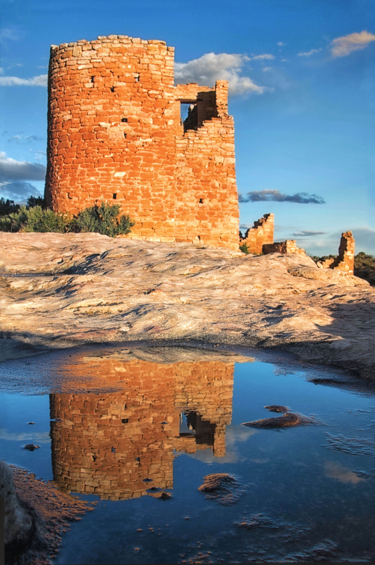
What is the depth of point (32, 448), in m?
2.275
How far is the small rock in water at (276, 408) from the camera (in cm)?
291.8
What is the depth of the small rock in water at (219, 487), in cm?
193.6
